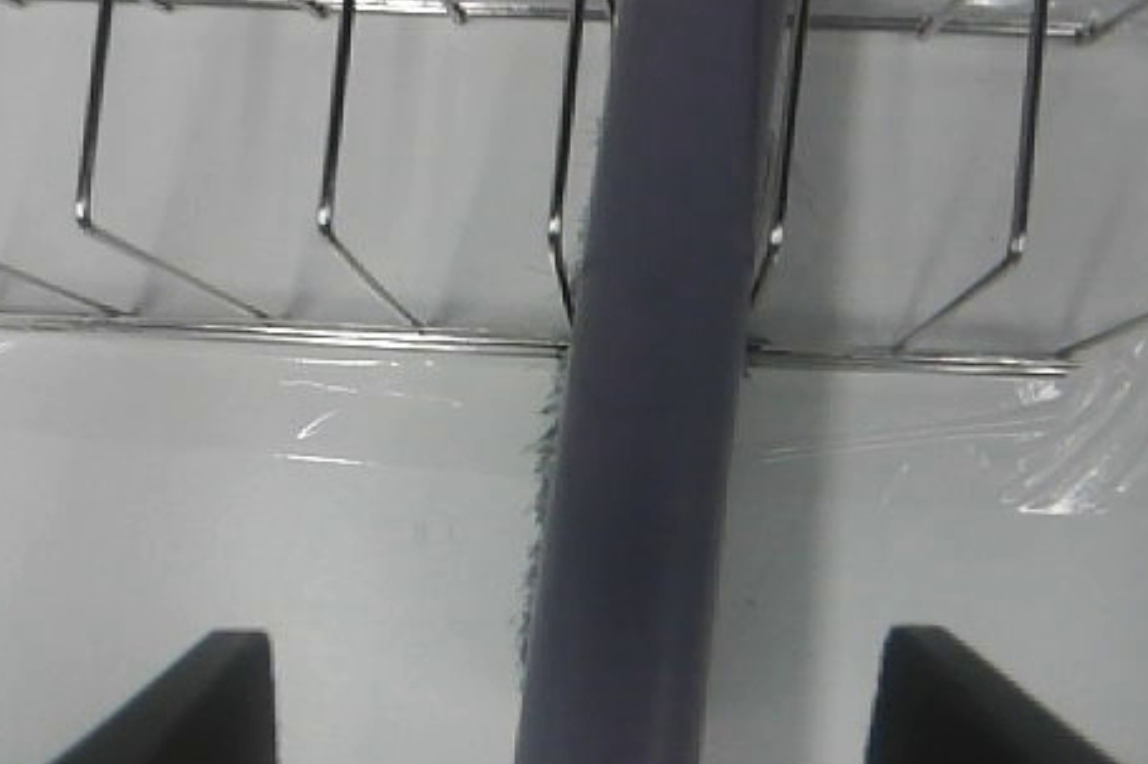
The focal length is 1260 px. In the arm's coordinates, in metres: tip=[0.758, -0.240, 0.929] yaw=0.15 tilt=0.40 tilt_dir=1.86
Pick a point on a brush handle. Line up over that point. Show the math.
Brush handle: at (644, 490)
Spot straight below the gripper: (589, 603)
Offset right in the picture ≈ 0.009 m
Offset up in the picture ≈ 0.019 m
Picture right, in the arm's axes = (cos(yaw), sin(yaw)) = (cos(0.15), sin(0.15)) = (0.989, 0.149)
Picture up, in the arm's axes = (-sin(yaw), cos(yaw)) = (-0.149, 0.989)
Move = offset right × picture right + offset up × picture up = 0.009 × (0.989, 0.149) + 0.019 × (-0.149, 0.989) = (0.006, 0.020) m
Target = tip + move = (0.758, -0.240) + (0.006, 0.020) = (0.764, -0.220) m
Distance to move = √(0.006² + 0.020²) = 0.021 m
Lined up before the move (within 0.02 m)? 0.021 ≥ 0.02, so no
